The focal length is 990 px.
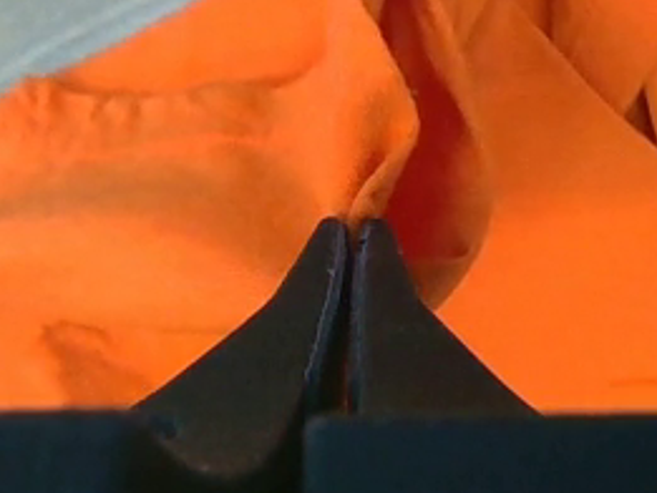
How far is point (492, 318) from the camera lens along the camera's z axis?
0.23 meters

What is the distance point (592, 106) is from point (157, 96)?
10.8 cm

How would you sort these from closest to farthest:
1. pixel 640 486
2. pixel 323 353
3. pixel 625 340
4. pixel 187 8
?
pixel 640 486 → pixel 323 353 → pixel 625 340 → pixel 187 8

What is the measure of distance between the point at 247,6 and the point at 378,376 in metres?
0.17

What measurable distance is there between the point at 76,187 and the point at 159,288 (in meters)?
0.04

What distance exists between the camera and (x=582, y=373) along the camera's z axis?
0.23 meters

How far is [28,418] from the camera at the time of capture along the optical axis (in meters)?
0.04

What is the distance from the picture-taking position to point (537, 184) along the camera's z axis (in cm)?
22.0

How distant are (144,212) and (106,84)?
45 millimetres

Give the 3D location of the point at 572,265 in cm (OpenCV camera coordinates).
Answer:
(5.5, 0.4, 22.3)

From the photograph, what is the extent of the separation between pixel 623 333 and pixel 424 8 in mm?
90

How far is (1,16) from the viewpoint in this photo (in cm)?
27.8

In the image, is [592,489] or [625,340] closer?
[592,489]

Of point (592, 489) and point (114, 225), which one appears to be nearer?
point (592, 489)

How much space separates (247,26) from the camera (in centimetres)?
24.4

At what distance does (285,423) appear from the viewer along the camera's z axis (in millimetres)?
80

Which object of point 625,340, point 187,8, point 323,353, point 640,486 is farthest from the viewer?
point 187,8

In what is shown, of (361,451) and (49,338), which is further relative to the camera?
(49,338)

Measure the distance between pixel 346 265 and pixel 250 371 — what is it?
0.120 feet

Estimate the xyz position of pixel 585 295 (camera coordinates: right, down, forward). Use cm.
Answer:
(5.8, 1.1, 22.4)

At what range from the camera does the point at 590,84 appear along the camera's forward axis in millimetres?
218

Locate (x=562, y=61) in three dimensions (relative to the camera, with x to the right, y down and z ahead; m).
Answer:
(0.053, -0.041, 0.216)

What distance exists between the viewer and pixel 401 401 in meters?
0.08
